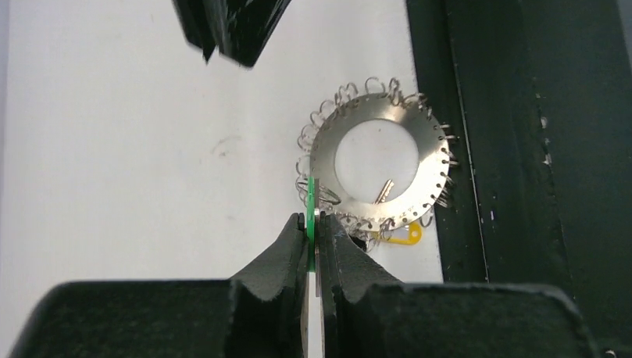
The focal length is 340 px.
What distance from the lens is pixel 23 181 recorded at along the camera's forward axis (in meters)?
0.565

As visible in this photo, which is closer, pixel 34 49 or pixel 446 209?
pixel 446 209

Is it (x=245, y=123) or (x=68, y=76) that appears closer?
(x=245, y=123)

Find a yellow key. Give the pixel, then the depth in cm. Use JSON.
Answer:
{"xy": [401, 236], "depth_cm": 32.4}

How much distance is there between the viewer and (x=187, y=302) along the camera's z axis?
0.108 ft

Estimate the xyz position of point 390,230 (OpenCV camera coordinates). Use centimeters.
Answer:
(7.2, 5.0, 32.9)

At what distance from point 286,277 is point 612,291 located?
306mm

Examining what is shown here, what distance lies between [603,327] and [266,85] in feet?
1.272

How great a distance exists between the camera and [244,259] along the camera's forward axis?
1.272 ft

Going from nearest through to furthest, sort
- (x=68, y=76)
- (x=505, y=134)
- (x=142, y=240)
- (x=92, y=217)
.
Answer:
1. (x=505, y=134)
2. (x=142, y=240)
3. (x=92, y=217)
4. (x=68, y=76)

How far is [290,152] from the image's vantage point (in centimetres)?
37.8

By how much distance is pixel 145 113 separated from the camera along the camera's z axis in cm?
47.0

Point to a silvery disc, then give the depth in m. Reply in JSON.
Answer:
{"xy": [429, 170], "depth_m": 0.320}

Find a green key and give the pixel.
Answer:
[308,196]

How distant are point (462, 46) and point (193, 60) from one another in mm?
327

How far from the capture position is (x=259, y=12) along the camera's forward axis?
0.127m

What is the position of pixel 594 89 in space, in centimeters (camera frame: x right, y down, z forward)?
(23.2, -7.4, 27.4)

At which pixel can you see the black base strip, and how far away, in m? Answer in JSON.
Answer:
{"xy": [518, 184], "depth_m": 0.290}

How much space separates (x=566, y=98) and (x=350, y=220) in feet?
0.718

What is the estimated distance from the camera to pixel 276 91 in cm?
39.3

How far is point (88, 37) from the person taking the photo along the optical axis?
1.755ft

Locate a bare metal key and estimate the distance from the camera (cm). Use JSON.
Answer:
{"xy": [385, 191], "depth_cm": 33.4}
